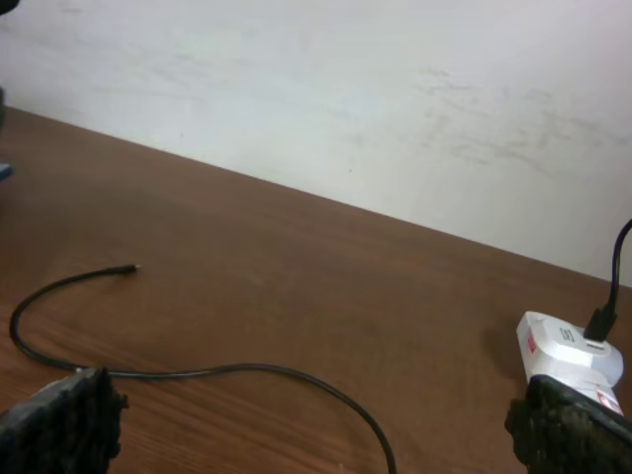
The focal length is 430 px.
[request] Need to know the nearer one: the surface at (516, 177) or the surface at (131, 271). Tell me briefly.
[reply] The surface at (131, 271).
[request] For this image, determine the depth of the surface at (320, 408). Answer in a sentence.
[reply] The camera is 30.6cm from the surface at (320, 408).
[request] Can you estimate how far the surface at (516, 177) is from the surface at (131, 271)? Tell me briefly.
[reply] Around 47.8cm, point to point.
[request] distance between the surface at (475, 125) and the surface at (320, 408)? Answer in a sentence.
[reply] My estimate is 41.0cm.
